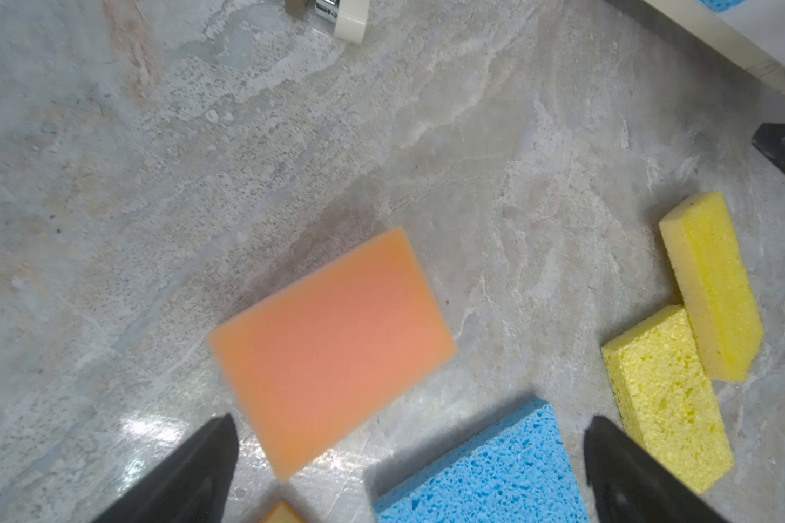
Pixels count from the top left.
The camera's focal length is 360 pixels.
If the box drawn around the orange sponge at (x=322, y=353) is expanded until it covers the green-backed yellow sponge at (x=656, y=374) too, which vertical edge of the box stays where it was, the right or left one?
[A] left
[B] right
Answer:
[A] left
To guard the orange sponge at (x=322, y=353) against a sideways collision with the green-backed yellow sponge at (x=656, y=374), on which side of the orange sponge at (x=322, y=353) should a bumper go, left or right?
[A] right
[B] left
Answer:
[A] right
